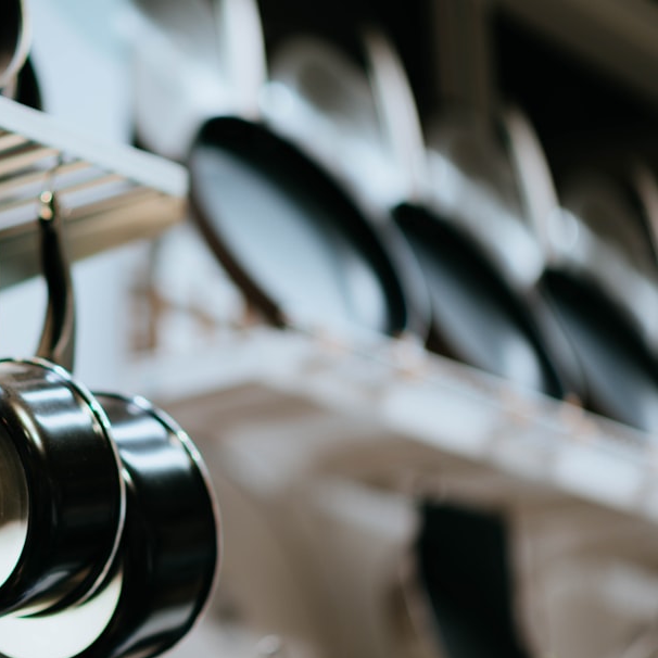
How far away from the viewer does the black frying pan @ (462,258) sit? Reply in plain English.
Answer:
Approximately 2.38 metres.
